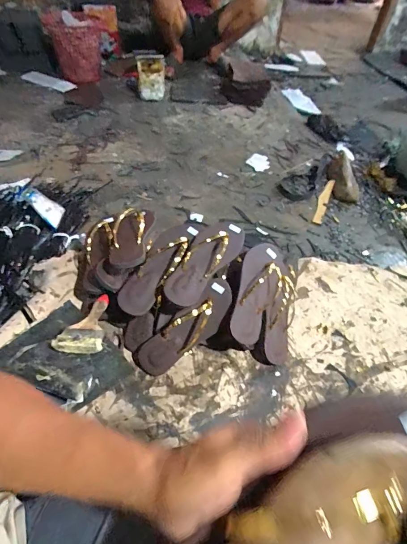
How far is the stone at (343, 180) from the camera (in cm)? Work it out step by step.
Edges: (337, 151), (354, 203)
Physical size parallel to the image plane ≈ 18.9 cm
Size in pixels = √((354 - 337)² + (203 - 151)²) = 55 px
Focal length ≈ 330 px
Distance = focal length · physical size / size in pixels = 330 · 18.9 / 55 = 113.4 cm
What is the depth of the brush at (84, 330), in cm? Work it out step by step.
Edges: (51, 347), (108, 296)
Physical size parallel to the image plane ≈ 14.0 cm
Size in pixels = √((108 - 51)² + (347 - 296)²) = 76 px
Distance = focal length · physical size / size in pixels = 330 · 14.0 / 76 = 60.8 cm
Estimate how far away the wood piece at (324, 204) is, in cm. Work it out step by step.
Edges: (330, 180), (315, 224)
Physical size parallel to the image plane ≈ 15.8 cm
Size in pixels = √((330 - 315)² + (224 - 180)²) = 46 px
Distance = focal length · physical size / size in pixels = 330 · 15.8 / 46 = 113.3 cm
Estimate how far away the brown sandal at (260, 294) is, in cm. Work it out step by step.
Edges: (271, 245), (239, 344)
Physical size parallel to the image plane ≈ 21.6 cm
Size in pixels = √((271 - 239)² + (344 - 245)²) = 104 px
Distance = focal length · physical size / size in pixels = 330 · 21.6 / 104 = 68.5 cm
